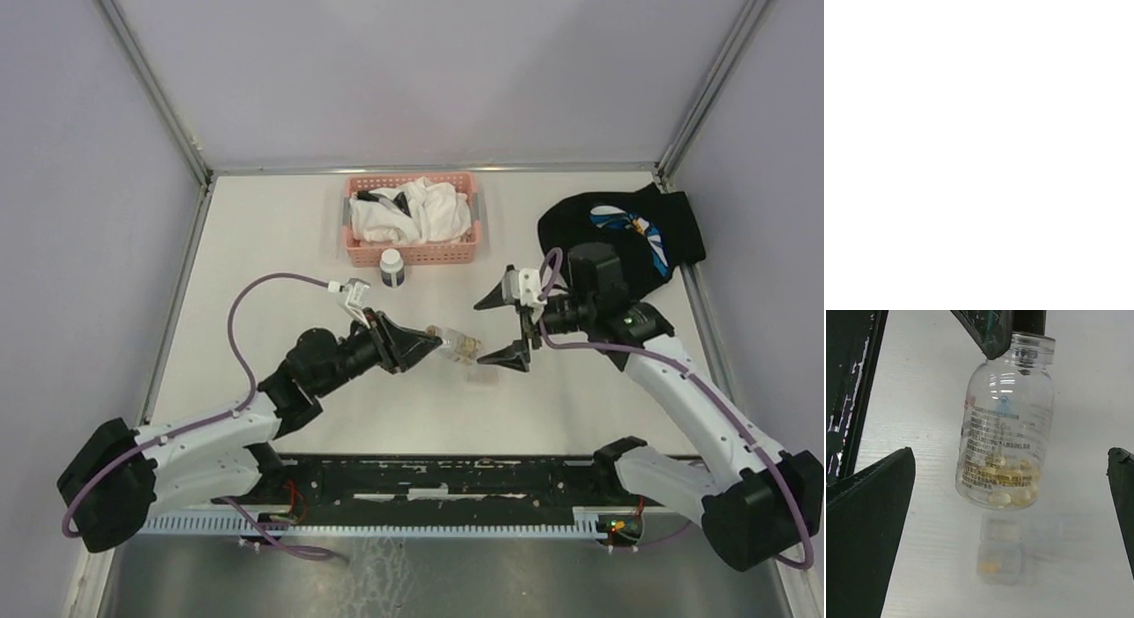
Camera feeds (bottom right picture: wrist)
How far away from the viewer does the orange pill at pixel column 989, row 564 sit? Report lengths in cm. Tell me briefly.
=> Depth: 32.9 centimetres.
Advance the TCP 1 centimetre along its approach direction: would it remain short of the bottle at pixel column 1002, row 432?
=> yes
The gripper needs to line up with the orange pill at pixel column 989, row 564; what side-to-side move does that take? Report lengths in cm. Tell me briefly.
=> Maybe 2.3 centimetres left.
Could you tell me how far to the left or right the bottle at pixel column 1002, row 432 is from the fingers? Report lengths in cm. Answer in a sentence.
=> It's 0.4 centimetres left.
